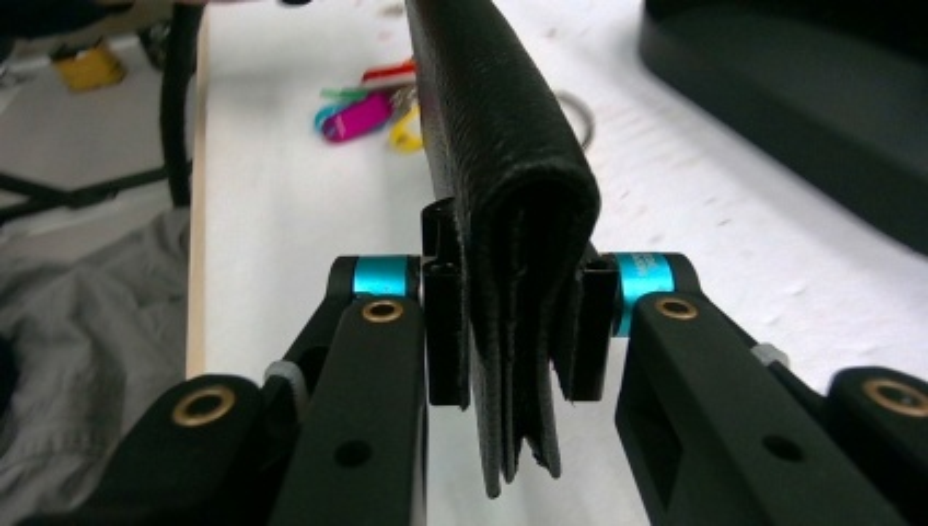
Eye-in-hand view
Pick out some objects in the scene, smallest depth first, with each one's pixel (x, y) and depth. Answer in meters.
yellow object: [403, 139]; 0.272 m
colorful key tag: [362, 117]; 0.285 m
metal key ring: [578, 106]; 0.285 m
colorful key tag: [388, 77]; 0.299 m
colorful key tag: [340, 95]; 0.300 m
gray cloth: [95, 340]; 0.315 m
yellow object: [90, 69]; 1.818 m

